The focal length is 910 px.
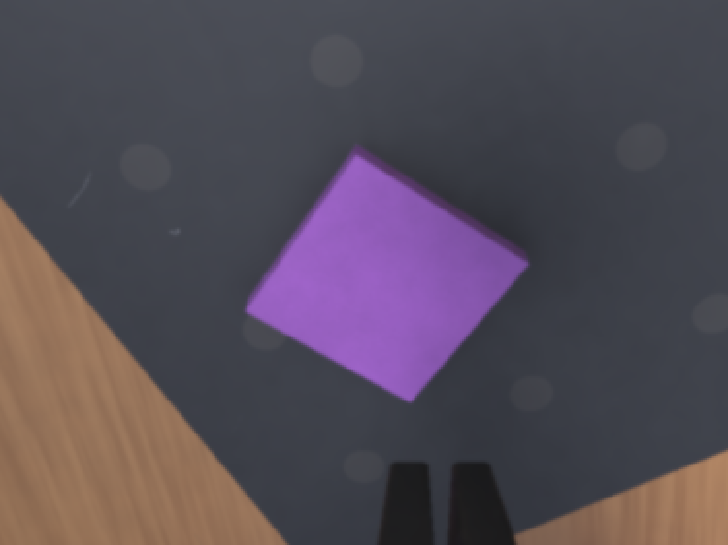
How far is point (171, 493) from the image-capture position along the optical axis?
0.894ft

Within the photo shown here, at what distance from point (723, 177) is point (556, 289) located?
4.9cm

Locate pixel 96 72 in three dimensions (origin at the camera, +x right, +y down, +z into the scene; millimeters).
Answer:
(-61, -46, 210)

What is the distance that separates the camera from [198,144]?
0.218 m

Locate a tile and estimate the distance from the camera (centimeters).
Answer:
(385, 276), 22.7 centimeters

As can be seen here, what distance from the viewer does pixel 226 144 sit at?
0.218 m

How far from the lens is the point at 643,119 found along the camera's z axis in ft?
0.699

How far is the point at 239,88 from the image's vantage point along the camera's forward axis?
211 millimetres

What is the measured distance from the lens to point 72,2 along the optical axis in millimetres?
202

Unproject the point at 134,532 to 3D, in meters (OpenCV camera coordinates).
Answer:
(-0.070, 0.079, 0.280)

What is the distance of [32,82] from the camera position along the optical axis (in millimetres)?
211

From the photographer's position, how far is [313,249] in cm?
22.3
